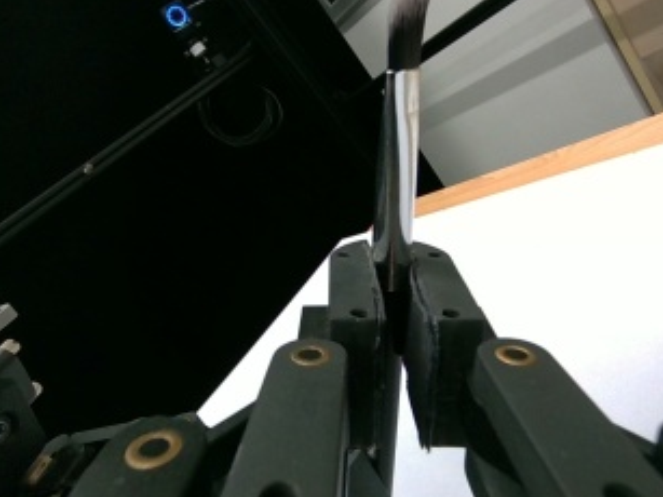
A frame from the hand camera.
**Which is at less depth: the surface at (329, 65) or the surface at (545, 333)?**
the surface at (545, 333)

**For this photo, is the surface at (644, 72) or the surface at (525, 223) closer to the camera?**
the surface at (525, 223)

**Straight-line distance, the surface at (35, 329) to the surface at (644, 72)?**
1703 mm

